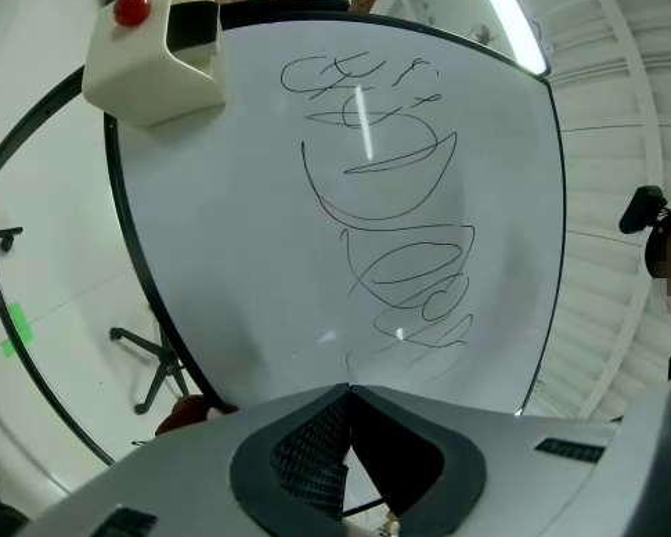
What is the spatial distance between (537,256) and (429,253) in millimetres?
317

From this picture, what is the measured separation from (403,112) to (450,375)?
19.10 inches

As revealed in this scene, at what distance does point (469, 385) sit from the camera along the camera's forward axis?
1.339 feet

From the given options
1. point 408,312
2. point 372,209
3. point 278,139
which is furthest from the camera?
point 408,312

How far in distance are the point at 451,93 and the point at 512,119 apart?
0.144 metres

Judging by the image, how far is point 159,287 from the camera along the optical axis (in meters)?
0.220

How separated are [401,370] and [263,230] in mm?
316

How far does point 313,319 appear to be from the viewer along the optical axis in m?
0.274

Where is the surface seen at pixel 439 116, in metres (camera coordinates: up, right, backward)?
(0.217, 0.141, -0.239)

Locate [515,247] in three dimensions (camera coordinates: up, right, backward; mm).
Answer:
(46, 349, -326)

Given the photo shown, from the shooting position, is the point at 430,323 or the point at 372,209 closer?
the point at 372,209

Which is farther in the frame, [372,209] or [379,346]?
[379,346]

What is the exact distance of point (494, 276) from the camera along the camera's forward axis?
0.332 meters

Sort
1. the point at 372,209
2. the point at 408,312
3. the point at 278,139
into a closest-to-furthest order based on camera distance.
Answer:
the point at 278,139 < the point at 372,209 < the point at 408,312

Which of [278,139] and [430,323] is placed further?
[430,323]

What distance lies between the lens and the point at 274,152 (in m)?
0.214

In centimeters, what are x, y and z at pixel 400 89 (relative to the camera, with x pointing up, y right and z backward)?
(23.8, 8.0, -22.0)

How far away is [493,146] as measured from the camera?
0.264 meters

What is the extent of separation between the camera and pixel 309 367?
294 millimetres

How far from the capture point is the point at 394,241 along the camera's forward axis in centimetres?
27.2

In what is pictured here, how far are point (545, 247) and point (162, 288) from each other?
710mm

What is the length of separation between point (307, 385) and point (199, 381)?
0.550 ft

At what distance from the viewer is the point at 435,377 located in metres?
0.365
